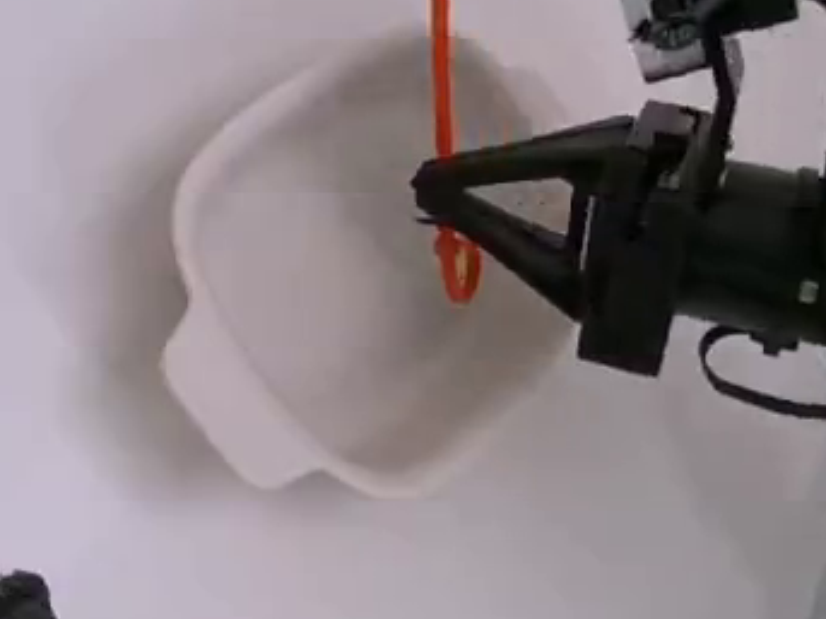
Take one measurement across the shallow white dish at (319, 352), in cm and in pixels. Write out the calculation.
True size ≈ 14.5 cm
Edge pixels: (248, 109), (432, 486)
Apparent size = √((432 − 248)² + (486 − 109)²) = 420 px
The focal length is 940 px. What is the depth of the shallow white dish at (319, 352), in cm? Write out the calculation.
Depth = focal length × true size / apparent size = 940 × 14.5 / 420 = 32.5 cm
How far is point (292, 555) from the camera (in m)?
0.329
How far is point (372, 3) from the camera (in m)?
0.435
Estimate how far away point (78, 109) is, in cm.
32.0
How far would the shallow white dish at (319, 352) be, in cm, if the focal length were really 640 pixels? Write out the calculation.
Depth = focal length × true size / apparent size = 640 × 14.5 / 420 = 22.1 cm
